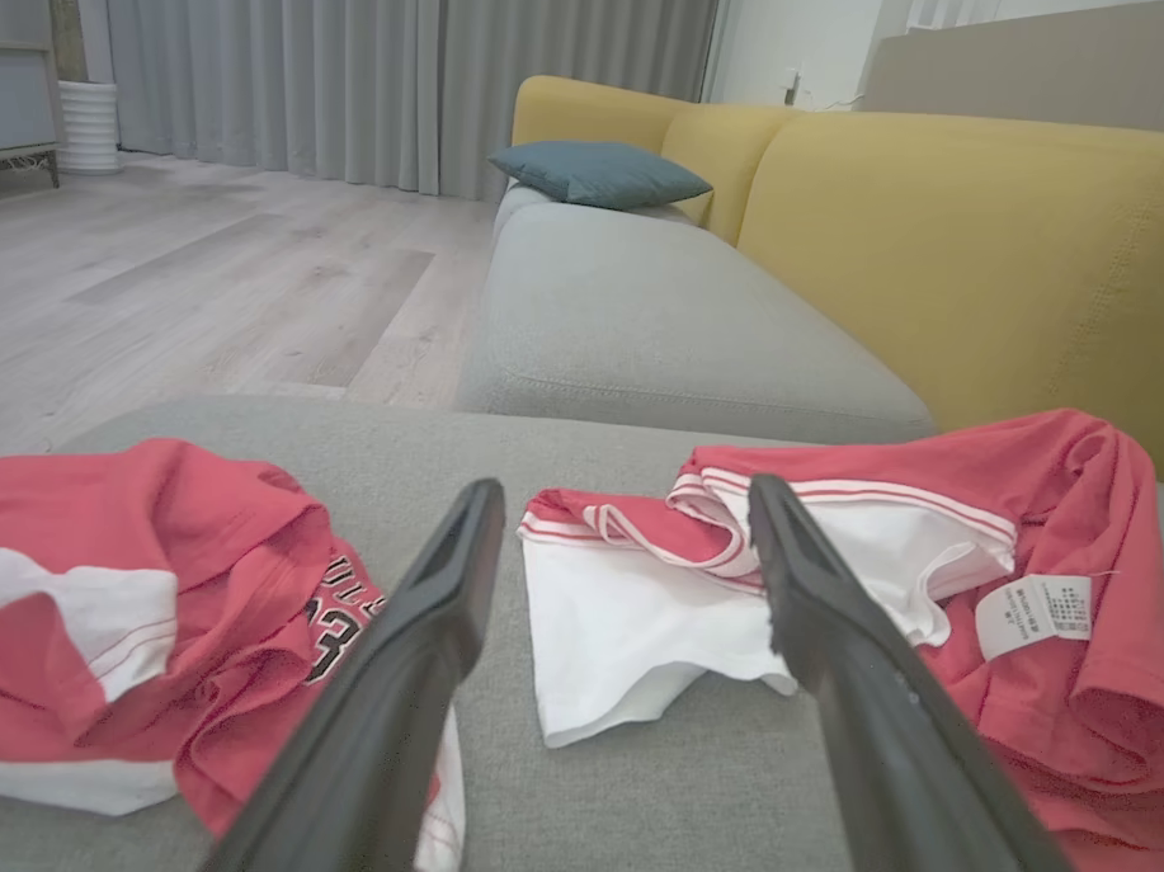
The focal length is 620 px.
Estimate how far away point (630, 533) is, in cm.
30.6
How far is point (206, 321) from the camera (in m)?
1.42
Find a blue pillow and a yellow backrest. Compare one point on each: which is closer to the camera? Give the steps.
Blue pillow: pixel (598, 173), depth ≈ 162.5 cm
Yellow backrest: pixel (1016, 236), depth ≈ 70.6 cm
Compare the depths: 70.6 < 162.5
Closer to the camera: yellow backrest
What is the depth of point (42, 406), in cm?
101.2
